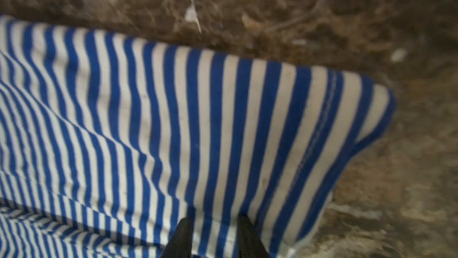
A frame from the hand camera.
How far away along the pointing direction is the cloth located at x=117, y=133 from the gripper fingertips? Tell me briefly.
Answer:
About 1.8 centimetres.
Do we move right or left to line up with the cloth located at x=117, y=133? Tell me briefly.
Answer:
That's left.
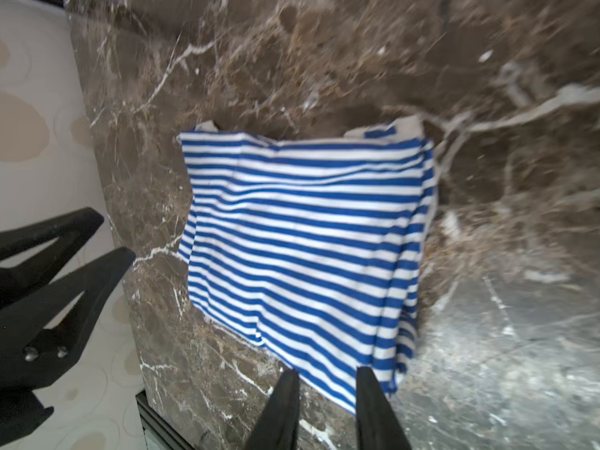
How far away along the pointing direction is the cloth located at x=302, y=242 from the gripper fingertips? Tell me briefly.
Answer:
About 9.9 centimetres.
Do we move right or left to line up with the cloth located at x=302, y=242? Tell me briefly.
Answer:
That's left.
